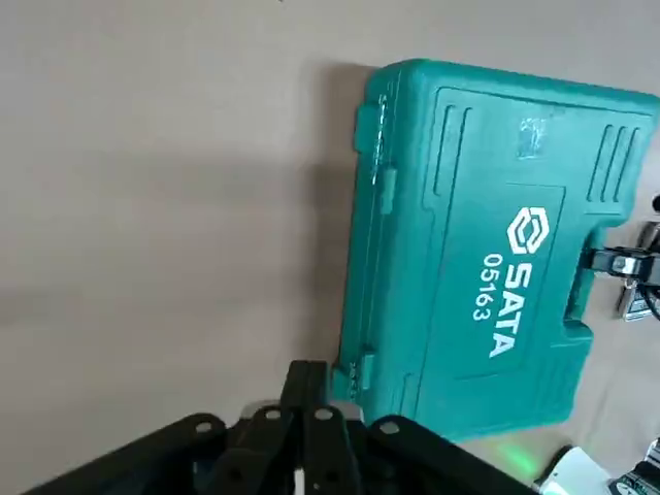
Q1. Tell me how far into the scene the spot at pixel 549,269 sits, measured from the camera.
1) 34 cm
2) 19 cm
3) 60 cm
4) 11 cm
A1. 1

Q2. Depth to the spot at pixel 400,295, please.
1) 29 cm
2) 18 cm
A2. 1

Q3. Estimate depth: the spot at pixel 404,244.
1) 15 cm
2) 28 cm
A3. 2

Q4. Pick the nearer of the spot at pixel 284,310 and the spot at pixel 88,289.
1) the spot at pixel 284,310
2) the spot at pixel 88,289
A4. 2

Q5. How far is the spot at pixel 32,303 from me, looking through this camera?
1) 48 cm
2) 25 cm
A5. 2

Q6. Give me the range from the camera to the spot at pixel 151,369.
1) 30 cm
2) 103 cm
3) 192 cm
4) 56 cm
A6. 1

